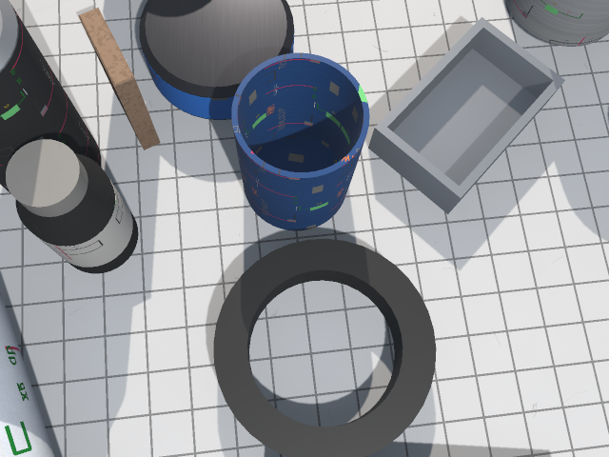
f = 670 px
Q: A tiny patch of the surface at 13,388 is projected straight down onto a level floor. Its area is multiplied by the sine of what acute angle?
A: 26°
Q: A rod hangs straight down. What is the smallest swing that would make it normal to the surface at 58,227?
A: 66°
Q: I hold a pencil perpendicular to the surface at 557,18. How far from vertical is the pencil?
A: 90°
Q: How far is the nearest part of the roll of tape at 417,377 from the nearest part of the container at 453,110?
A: 5.0 centimetres
